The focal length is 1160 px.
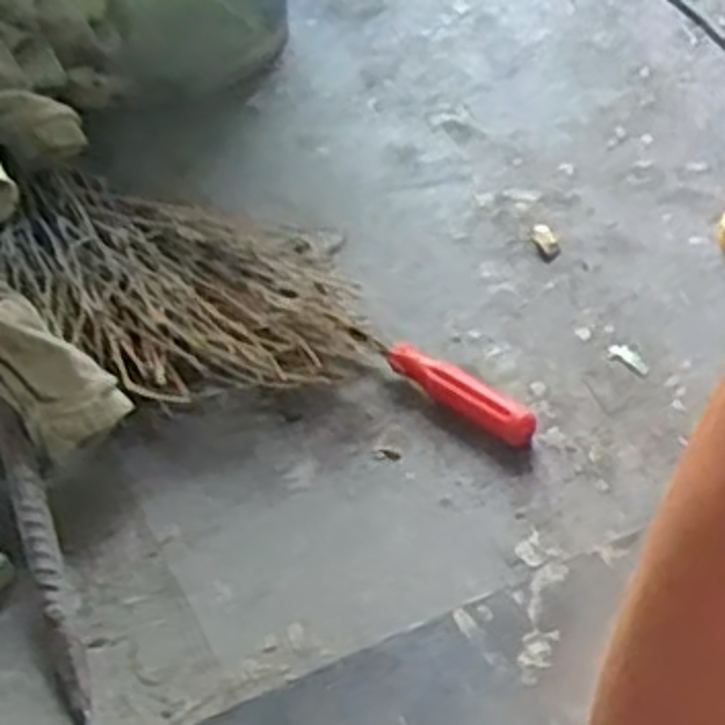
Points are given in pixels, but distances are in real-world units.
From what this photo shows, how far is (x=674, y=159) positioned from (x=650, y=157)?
19mm

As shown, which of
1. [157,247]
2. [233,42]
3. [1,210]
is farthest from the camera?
[233,42]

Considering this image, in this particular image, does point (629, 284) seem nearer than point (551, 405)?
No

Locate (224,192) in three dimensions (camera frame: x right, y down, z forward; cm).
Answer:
(-9.2, -11.9, 86.5)

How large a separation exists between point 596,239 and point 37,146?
1.179 ft

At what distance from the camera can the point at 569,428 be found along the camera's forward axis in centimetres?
68.5

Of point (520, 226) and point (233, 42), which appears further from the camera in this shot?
point (233, 42)

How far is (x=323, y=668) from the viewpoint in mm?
589

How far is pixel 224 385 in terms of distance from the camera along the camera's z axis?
2.355 feet

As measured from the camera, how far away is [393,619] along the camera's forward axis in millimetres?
605

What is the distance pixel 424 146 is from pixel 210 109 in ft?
0.530

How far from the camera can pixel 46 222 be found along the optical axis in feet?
2.512

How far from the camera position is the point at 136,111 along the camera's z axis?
0.898 m

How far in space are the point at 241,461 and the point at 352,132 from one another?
31.7 cm

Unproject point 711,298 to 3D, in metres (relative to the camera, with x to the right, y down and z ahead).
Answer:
(0.231, -0.043, 0.745)

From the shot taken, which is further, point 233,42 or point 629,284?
point 233,42

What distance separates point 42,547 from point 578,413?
307 millimetres

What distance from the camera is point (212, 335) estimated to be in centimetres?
69.7

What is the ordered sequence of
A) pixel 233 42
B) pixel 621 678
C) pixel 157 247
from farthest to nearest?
pixel 233 42
pixel 157 247
pixel 621 678

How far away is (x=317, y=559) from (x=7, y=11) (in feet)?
1.341

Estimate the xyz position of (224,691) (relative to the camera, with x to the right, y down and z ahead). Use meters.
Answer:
(-0.067, 0.165, 0.594)

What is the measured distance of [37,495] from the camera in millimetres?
649

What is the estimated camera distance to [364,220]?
2.736 ft
